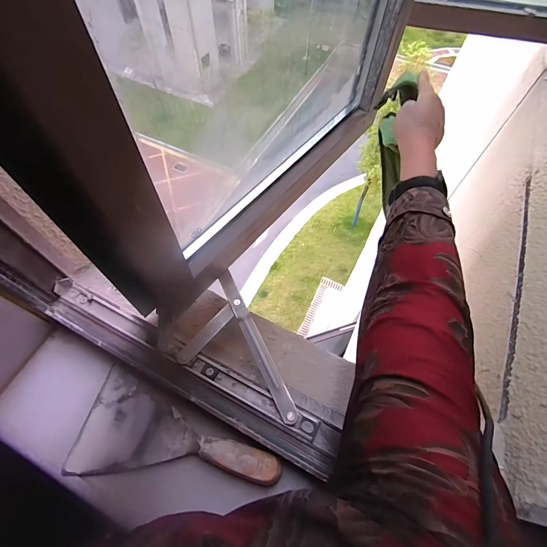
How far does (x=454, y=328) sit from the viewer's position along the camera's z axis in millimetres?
252

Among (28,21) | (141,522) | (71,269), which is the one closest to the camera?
(28,21)

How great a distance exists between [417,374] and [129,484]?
11.56 inches

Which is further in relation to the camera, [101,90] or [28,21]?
[101,90]

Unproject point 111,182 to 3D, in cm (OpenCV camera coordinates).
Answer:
(-10.2, -5.7, 18.9)

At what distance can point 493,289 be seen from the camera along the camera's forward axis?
52.6cm

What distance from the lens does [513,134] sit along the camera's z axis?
0.782 m

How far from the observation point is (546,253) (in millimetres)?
421

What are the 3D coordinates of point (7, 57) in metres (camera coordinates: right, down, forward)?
(-0.107, -0.087, 0.121)

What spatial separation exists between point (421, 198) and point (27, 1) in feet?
1.146

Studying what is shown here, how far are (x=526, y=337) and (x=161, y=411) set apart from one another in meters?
0.456

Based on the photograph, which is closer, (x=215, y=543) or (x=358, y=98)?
(x=215, y=543)

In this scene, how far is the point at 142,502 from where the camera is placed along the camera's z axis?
290 millimetres

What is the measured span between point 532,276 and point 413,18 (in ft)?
2.449

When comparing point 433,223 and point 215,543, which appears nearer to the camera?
point 215,543

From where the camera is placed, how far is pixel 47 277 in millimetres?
360

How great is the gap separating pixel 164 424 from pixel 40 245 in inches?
10.09

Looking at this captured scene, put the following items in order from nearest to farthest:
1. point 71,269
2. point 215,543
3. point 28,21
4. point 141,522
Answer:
point 28,21 < point 215,543 < point 141,522 < point 71,269

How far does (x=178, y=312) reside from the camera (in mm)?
357

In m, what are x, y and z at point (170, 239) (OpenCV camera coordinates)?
(-0.092, -0.030, 0.268)

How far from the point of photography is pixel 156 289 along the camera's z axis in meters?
0.321

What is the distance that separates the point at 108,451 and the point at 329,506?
0.257m

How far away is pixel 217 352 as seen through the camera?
0.359 meters
